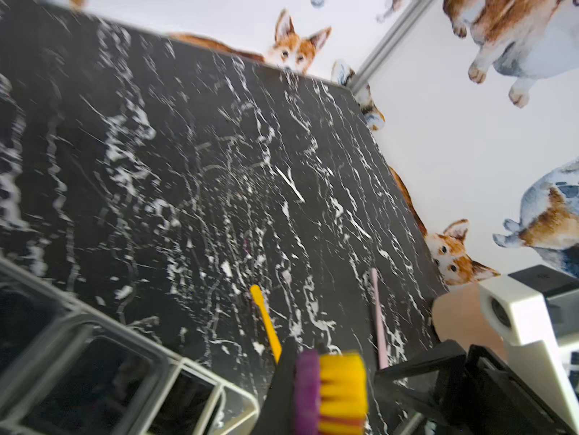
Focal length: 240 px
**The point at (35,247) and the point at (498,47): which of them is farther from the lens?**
the point at (498,47)

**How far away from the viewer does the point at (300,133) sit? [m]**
0.531 metres

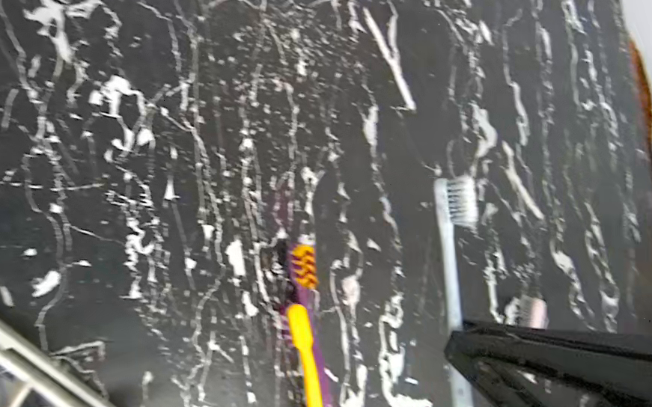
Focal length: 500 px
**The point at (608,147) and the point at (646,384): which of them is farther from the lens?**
the point at (608,147)

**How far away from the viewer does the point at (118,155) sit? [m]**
0.257 metres

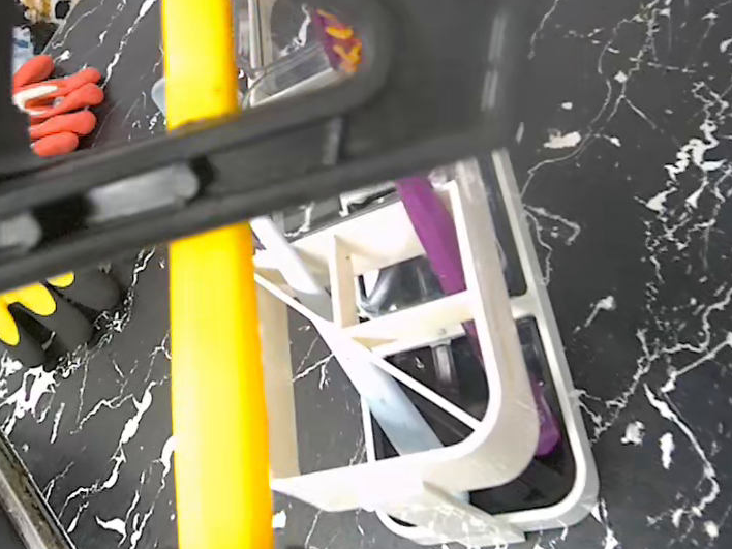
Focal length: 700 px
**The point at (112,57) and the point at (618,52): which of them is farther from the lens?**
the point at (112,57)

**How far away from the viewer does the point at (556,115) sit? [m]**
0.336 metres

